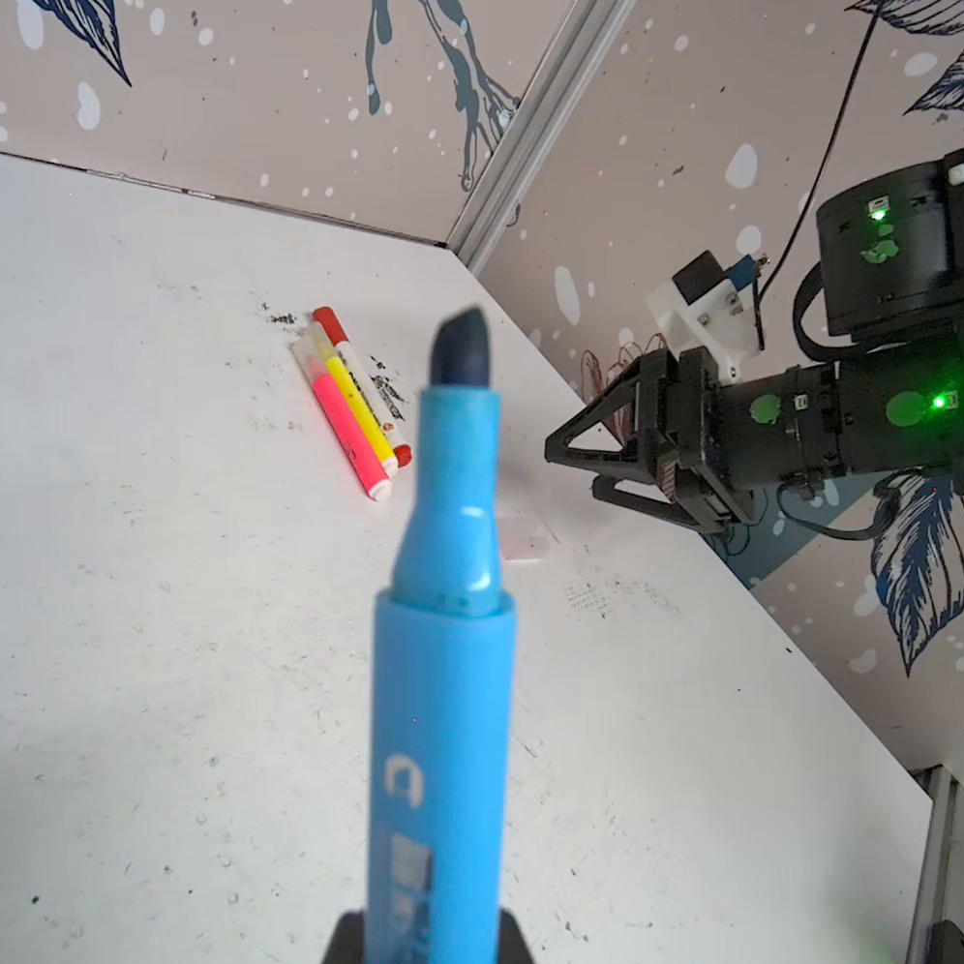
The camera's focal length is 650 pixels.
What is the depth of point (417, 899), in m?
0.064
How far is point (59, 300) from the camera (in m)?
0.371
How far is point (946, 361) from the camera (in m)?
0.298
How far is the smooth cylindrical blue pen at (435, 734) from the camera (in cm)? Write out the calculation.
True size ≈ 1.3 cm
Edge pixels: (373, 732), (508, 737)
Size in the image = √((508 − 373)² + (737 − 732)²) = 135 px
Depth = focal length × true size ÷ size in the image = 650 × 1.3 ÷ 135 = 6.3 cm
